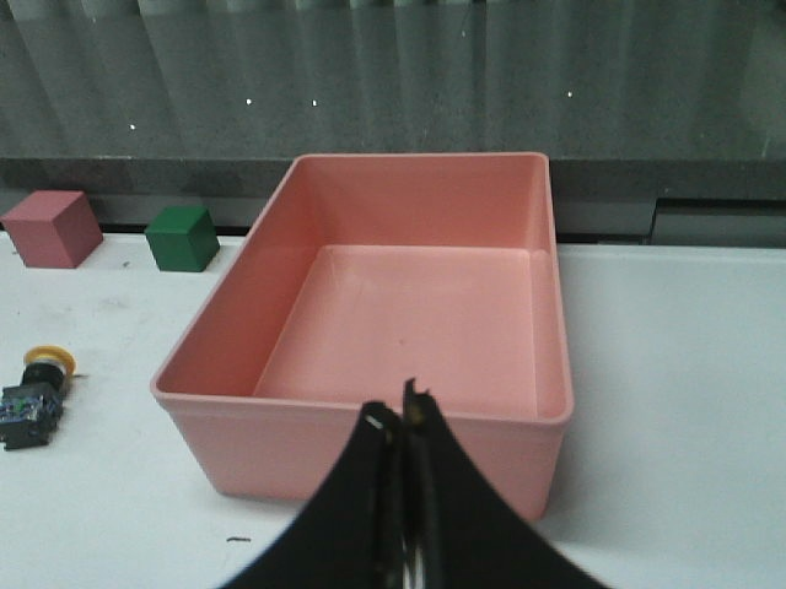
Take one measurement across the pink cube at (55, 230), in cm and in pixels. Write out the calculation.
Physical size ≈ 9.5 cm
Opposite edges: (34, 193), (76, 267)
Apparent size = √((76 - 34)² + (267 - 193)²) = 85 px
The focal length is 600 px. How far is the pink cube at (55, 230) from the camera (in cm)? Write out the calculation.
Depth = focal length · physical size / apparent size = 600 · 9.5 / 85 = 67.1 cm
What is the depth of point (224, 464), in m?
0.38
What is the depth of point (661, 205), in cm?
58.8
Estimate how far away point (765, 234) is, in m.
0.58
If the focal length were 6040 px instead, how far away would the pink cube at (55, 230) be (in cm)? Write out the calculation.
Depth = focal length · physical size / apparent size = 6040 · 9.5 / 85 = 675.1 cm
